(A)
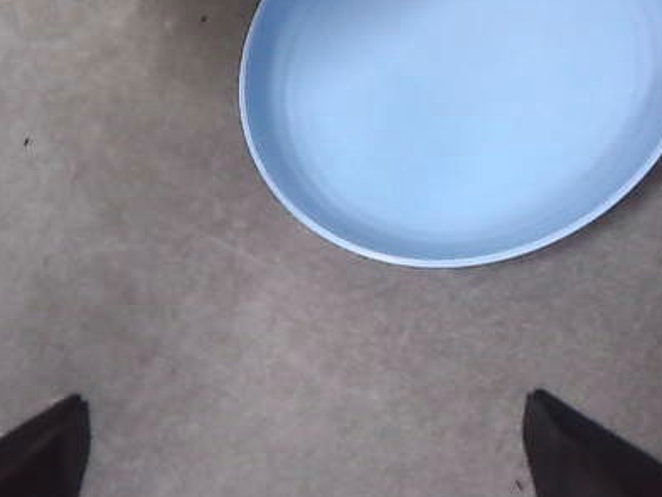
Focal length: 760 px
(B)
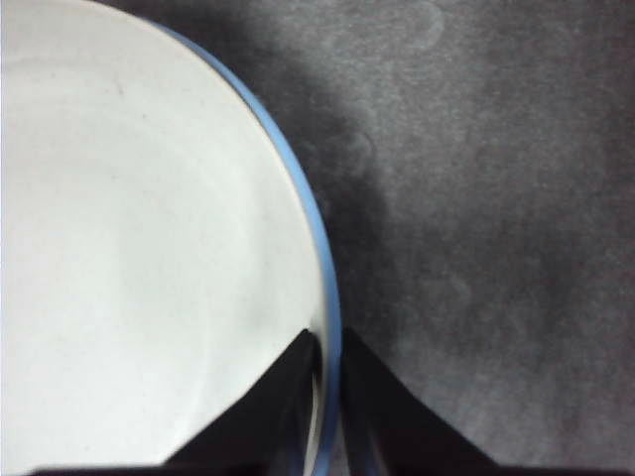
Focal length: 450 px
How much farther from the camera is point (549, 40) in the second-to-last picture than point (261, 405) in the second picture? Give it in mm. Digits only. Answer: 263
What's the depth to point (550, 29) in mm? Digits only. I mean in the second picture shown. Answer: 125
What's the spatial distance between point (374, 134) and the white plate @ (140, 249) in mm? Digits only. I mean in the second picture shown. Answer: 87
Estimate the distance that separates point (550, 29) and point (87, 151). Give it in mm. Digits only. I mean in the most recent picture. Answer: 152
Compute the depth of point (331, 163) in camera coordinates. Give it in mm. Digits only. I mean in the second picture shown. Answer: 140
